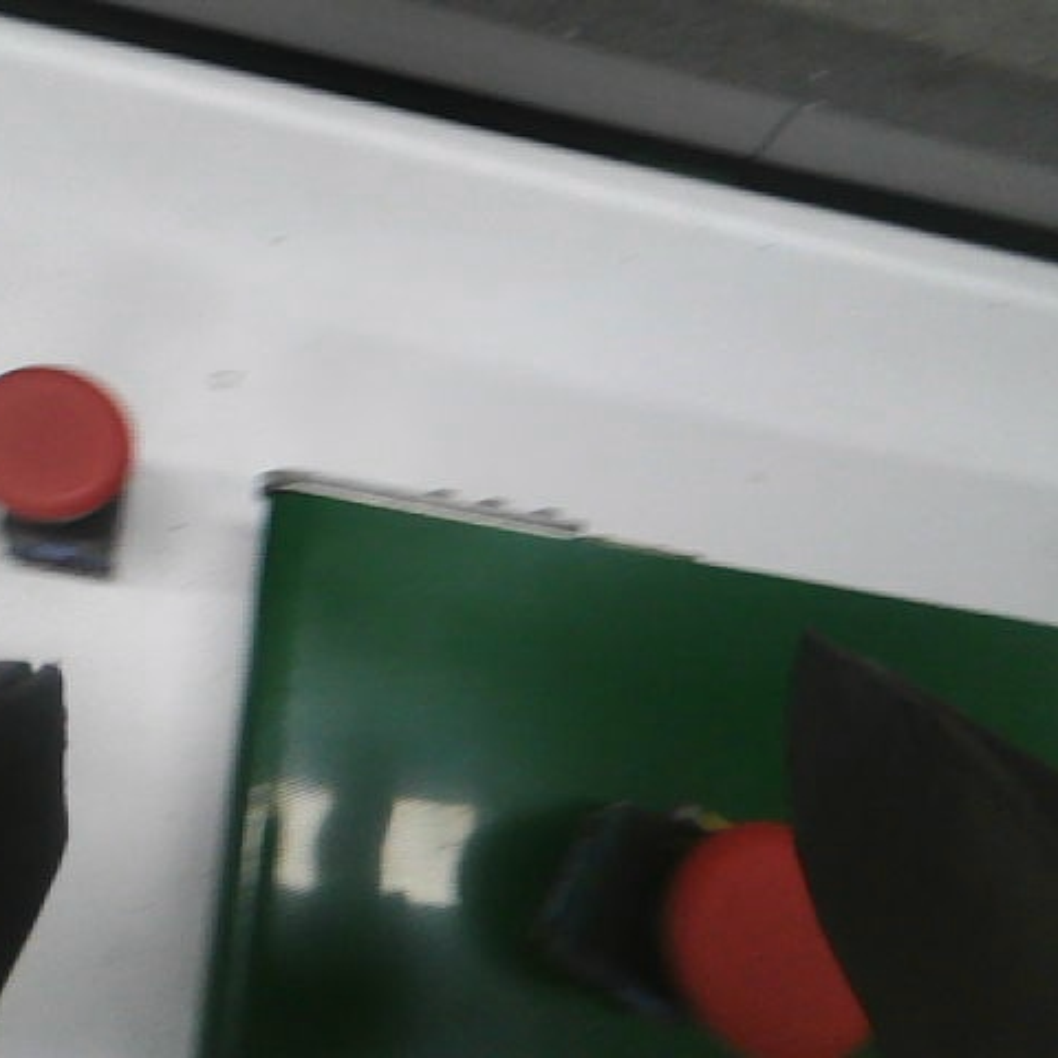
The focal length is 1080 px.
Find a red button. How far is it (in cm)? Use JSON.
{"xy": [47, 439], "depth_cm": 25.0}
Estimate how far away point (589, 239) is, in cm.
38.4
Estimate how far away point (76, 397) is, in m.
0.25
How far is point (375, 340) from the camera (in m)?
0.35
